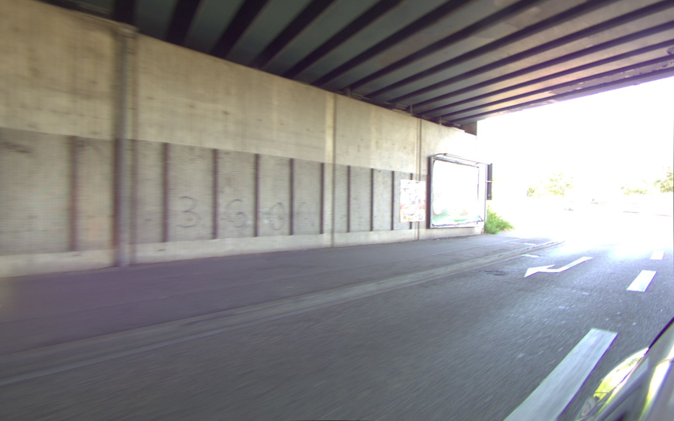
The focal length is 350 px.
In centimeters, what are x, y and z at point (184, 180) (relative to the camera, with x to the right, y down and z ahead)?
(-321, -54, 758)

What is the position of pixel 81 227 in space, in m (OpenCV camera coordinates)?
(-4.58, 0.38, 6.37)

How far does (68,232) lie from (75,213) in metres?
0.33

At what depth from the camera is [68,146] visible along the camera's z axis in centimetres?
624

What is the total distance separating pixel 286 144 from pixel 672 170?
61832mm

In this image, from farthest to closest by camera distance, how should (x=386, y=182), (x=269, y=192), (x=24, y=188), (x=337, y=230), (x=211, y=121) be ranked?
(x=386, y=182) > (x=337, y=230) > (x=269, y=192) > (x=211, y=121) > (x=24, y=188)

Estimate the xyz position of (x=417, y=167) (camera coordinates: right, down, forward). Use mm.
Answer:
(3210, -1418, 13169)

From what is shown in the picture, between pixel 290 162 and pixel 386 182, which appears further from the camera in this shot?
pixel 386 182

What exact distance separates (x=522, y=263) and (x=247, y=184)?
742 centimetres

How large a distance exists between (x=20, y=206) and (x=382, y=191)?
9111 millimetres

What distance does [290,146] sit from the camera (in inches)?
369

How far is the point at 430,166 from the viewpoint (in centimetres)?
1354

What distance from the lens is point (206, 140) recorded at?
25.8 ft

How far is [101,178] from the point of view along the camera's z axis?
6558 millimetres

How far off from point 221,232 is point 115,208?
7.15 ft

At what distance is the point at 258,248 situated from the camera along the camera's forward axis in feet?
28.8

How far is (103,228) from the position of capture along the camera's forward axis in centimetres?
661

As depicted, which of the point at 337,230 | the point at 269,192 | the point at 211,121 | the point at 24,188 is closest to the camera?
the point at 24,188

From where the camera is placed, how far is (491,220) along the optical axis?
17828 millimetres

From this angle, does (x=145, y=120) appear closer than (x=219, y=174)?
Yes

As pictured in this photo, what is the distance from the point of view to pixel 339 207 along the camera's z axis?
415 inches

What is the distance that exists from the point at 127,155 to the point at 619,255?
13.6 metres

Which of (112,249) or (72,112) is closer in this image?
(72,112)
